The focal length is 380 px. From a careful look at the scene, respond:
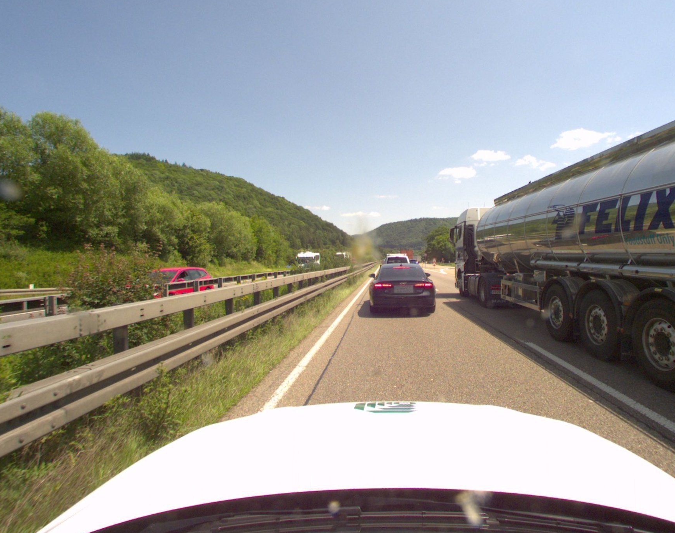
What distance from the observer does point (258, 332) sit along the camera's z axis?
22.5 feet

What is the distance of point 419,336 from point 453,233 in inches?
385

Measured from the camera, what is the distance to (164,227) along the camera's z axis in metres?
45.3

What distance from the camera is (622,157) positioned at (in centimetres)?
562

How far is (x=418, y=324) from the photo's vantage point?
8743 millimetres

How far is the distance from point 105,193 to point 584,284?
39521 millimetres

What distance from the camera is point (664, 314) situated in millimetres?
3905

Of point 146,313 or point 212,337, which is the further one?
point 212,337

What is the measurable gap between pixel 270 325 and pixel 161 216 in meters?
43.0

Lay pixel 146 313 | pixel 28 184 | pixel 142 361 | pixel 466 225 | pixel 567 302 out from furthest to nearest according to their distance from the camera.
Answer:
pixel 28 184
pixel 466 225
pixel 567 302
pixel 146 313
pixel 142 361

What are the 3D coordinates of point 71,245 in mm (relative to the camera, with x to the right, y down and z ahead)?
(-22151, -1768, 34791)

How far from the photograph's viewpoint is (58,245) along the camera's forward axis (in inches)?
1305

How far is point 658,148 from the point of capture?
453 cm

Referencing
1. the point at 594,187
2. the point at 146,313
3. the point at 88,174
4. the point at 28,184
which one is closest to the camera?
the point at 146,313

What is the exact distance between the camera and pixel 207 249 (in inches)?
2057

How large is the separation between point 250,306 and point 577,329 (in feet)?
19.6

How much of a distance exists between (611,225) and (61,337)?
643cm

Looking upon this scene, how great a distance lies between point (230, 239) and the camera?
195 ft

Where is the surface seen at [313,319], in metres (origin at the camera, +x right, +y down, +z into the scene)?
(-0.51, 1.25, 9.18)

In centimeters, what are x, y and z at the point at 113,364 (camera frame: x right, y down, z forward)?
(-181, 79, 337)

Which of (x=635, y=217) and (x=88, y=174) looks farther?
(x=88, y=174)

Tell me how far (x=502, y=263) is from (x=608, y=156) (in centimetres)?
572
